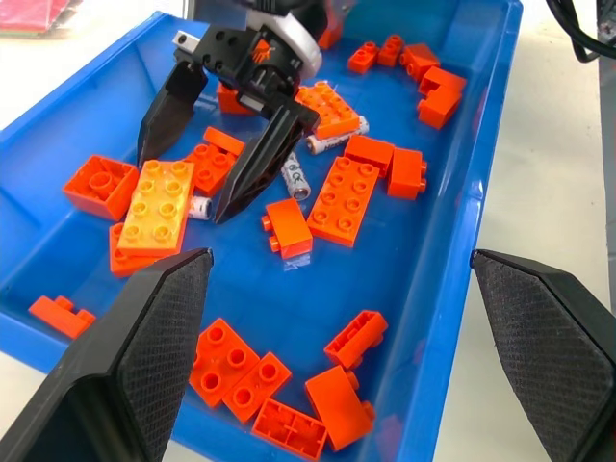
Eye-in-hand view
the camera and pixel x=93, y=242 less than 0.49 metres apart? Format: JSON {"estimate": true}
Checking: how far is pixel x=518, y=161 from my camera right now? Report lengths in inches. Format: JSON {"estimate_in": 11}
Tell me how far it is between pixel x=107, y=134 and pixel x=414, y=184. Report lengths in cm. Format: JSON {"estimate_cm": 19}
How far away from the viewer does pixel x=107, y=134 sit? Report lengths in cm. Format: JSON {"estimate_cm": 24}
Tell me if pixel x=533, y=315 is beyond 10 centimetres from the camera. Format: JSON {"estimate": false}
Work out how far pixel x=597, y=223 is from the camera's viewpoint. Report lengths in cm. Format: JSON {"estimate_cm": 25}
